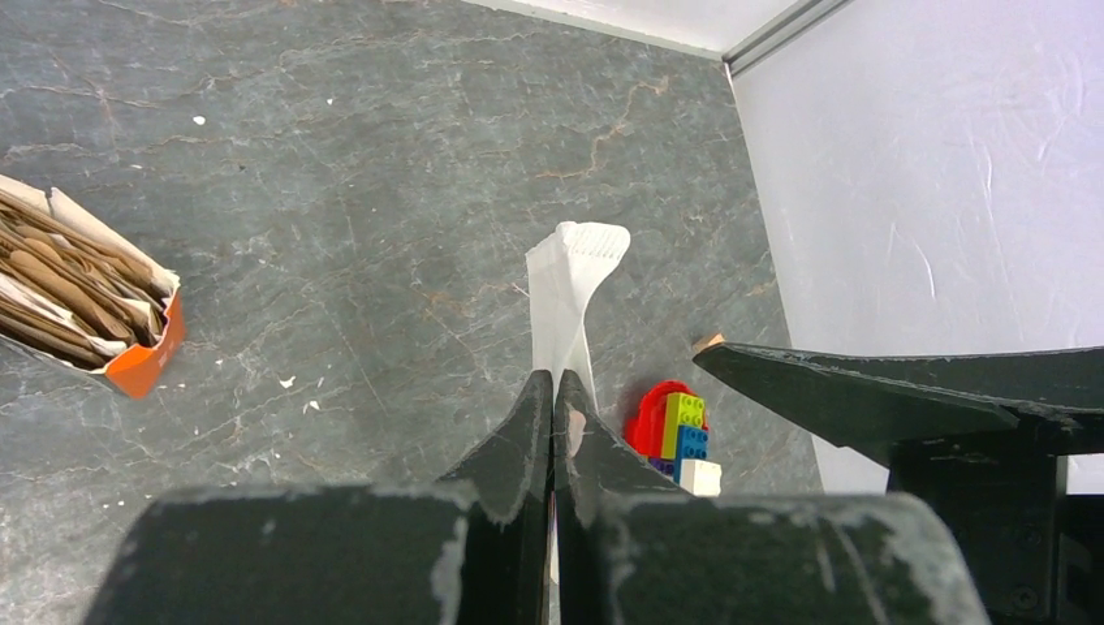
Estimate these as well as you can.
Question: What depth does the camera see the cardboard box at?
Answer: 28cm

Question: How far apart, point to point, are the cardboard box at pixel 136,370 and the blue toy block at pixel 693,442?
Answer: 43cm

